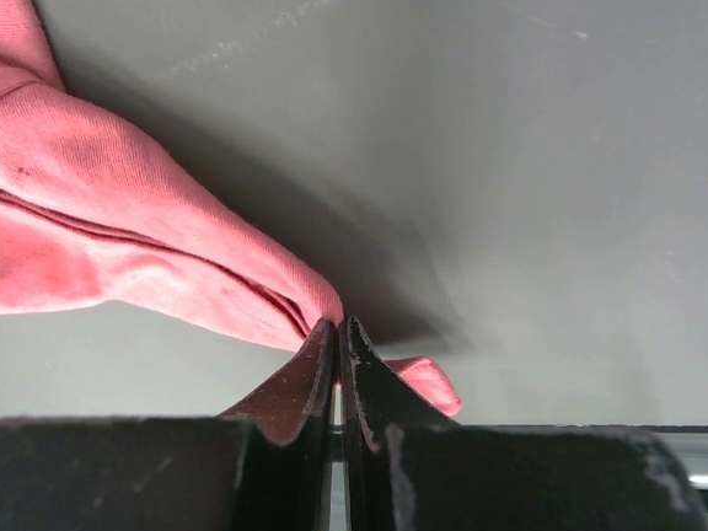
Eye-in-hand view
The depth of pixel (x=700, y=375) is 16.1 centimetres.
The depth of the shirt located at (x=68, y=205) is 13.9 centimetres.
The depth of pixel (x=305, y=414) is 7.6 centimetres.
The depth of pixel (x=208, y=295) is 16.5 centimetres.
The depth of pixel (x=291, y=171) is 14.1 centimetres.
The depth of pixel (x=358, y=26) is 10.8 centimetres.
